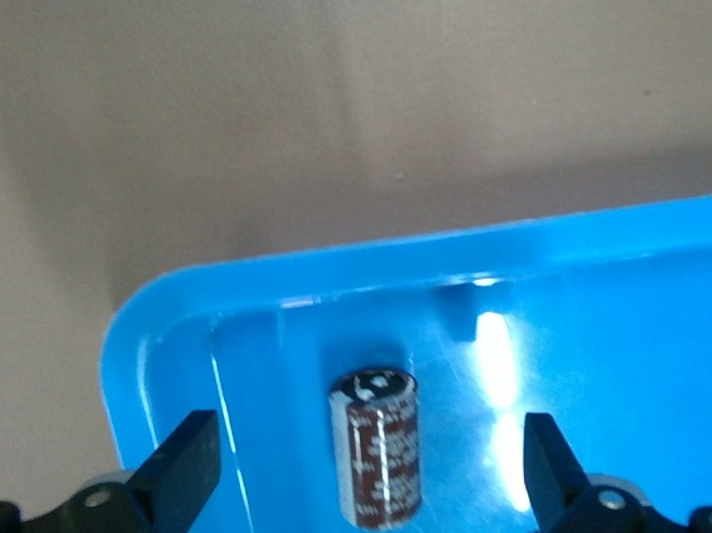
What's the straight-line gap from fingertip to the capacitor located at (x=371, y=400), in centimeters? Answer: 1.2 centimeters
